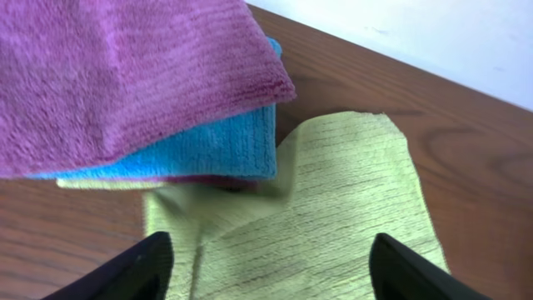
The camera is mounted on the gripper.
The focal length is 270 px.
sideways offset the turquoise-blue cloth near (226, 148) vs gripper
Left by 2.5cm

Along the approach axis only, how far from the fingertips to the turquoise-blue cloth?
8.1cm

